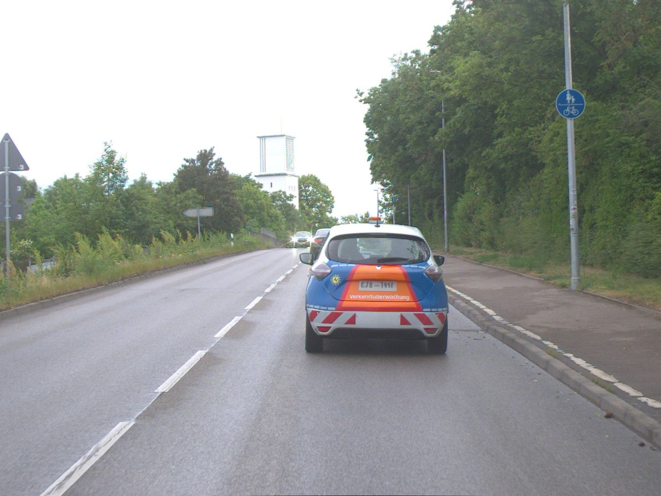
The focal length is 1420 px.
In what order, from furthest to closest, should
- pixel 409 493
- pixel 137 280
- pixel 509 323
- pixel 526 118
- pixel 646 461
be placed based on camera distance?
pixel 526 118, pixel 137 280, pixel 509 323, pixel 646 461, pixel 409 493

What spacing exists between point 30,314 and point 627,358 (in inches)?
462

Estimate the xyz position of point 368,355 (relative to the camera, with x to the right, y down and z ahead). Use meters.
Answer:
(0.45, 1.25, 16.59)

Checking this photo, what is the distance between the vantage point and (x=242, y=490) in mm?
8377

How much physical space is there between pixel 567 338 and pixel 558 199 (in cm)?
2576

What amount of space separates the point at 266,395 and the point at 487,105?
1657 inches

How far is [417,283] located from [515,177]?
44923mm

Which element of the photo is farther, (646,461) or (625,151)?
(625,151)

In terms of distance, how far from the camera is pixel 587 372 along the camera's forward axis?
1420 centimetres

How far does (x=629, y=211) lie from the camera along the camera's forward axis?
107 feet

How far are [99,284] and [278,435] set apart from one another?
2107cm

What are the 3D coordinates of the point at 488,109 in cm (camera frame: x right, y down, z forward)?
(607, -528, 5432)

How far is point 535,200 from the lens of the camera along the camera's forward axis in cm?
5099

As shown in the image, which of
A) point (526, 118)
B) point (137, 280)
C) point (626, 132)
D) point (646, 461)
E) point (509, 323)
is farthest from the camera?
point (526, 118)

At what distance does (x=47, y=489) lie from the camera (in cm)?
825

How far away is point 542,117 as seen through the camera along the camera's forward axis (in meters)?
45.6

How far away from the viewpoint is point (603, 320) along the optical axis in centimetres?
2086

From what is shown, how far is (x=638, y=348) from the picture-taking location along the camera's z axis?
53.4ft

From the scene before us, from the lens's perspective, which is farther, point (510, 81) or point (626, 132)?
point (510, 81)

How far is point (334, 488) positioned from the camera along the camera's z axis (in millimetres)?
8419

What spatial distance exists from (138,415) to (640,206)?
22295mm

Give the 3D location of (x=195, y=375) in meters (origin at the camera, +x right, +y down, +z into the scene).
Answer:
(-1.38, 1.29, 14.51)

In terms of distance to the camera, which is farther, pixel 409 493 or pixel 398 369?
pixel 398 369
